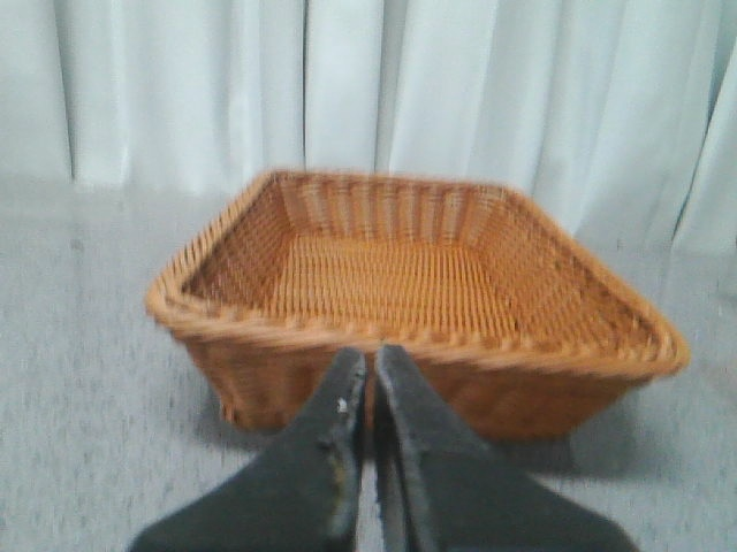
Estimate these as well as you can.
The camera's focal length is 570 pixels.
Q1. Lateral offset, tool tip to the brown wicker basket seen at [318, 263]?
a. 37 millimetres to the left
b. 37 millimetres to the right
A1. a

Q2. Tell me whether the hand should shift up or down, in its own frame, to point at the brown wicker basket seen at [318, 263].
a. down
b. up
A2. a

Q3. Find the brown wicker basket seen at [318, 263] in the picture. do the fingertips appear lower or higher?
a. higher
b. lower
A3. b

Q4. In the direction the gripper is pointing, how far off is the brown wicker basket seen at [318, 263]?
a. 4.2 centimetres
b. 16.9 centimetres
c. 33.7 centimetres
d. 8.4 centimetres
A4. c

